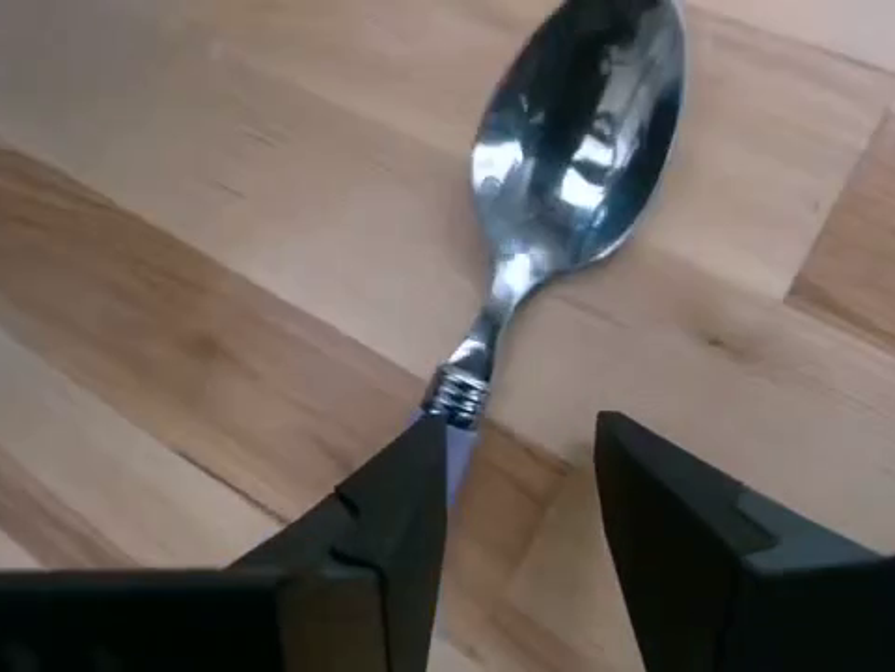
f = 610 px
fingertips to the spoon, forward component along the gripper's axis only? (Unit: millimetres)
23 mm
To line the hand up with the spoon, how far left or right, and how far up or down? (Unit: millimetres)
11 mm to the right / 54 mm up
